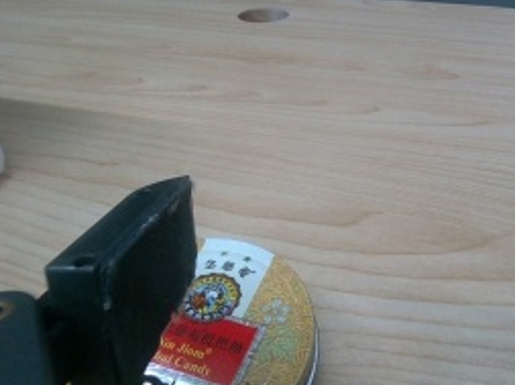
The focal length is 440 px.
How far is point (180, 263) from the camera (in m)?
0.088
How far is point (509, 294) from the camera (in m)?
0.157
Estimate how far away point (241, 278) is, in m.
0.134
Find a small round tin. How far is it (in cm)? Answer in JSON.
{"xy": [237, 359], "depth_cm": 11.3}
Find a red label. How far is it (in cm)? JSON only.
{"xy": [202, 351], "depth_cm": 11.5}
